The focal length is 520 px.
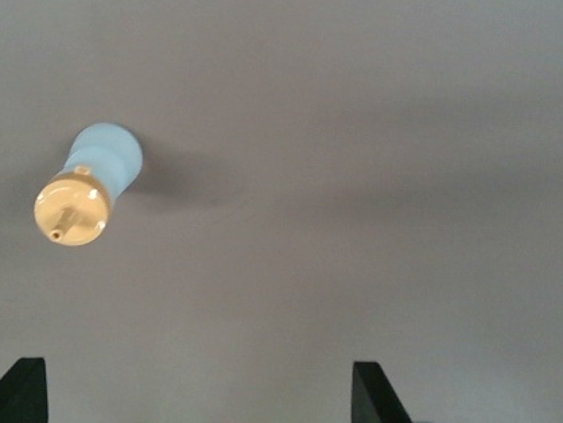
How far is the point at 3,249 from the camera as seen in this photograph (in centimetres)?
54.0

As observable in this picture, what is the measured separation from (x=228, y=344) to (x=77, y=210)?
308 millimetres

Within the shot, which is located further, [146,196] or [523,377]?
[523,377]

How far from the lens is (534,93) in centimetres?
55.1

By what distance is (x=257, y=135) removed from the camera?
529 millimetres

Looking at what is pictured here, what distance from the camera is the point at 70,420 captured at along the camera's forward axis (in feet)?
2.081

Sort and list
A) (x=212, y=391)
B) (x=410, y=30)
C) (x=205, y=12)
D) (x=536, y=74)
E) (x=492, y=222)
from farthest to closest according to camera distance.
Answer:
1. (x=212, y=391)
2. (x=492, y=222)
3. (x=536, y=74)
4. (x=410, y=30)
5. (x=205, y=12)

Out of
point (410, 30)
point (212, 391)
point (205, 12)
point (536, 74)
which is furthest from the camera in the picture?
point (212, 391)

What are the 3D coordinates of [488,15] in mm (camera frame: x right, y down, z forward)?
(201, -192, 515)

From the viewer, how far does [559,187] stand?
0.597m

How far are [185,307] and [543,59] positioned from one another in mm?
461

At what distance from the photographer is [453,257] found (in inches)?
24.14

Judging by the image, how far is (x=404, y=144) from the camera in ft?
1.817

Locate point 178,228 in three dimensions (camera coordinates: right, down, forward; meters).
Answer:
(-0.111, 0.018, 0.557)

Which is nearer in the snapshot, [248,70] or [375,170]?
[248,70]

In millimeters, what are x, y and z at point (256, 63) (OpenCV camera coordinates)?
(-25, -144, 502)

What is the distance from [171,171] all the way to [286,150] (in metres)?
0.120

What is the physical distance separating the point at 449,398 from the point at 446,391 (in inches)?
0.46

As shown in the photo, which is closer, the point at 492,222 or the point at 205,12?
the point at 205,12

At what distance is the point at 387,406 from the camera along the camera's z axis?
127 mm

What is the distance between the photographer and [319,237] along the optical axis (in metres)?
0.582

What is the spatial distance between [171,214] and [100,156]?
5.16 inches

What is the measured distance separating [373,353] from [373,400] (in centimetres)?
54.3
